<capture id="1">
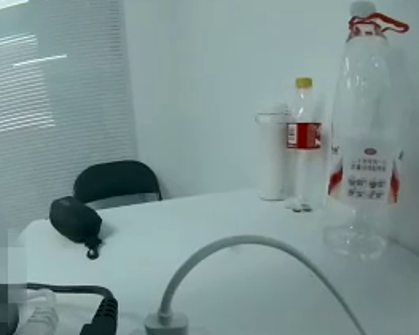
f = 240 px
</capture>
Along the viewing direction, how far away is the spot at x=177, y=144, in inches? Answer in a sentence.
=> In this image, the depth of the spot at x=177, y=144 is roughly 51.9 inches.
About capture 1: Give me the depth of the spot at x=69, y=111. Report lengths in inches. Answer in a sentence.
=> The spot at x=69, y=111 appears at a camera distance of 45.3 inches.
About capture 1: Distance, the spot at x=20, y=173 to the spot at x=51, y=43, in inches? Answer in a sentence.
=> The real-world distance between the spot at x=20, y=173 and the spot at x=51, y=43 is approximately 27.8 inches.
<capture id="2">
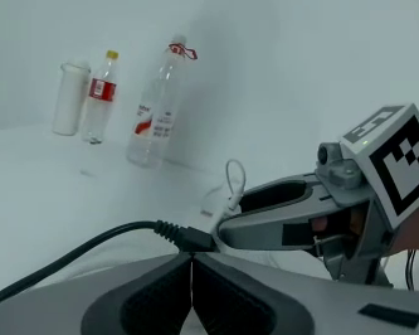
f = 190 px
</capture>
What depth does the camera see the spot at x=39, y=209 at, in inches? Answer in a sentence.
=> Measured from the camera, the spot at x=39, y=209 is 6.8 inches away.
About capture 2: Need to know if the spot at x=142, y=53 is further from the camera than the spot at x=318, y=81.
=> No.
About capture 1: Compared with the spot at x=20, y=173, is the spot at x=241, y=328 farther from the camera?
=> No.
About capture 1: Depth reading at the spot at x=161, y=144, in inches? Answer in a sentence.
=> The estimated depth of the spot at x=161, y=144 from the camera is 52.0 inches.
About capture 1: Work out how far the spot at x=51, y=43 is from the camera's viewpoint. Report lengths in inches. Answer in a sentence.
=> The distance between the lens and the spot at x=51, y=43 is 42.5 inches.
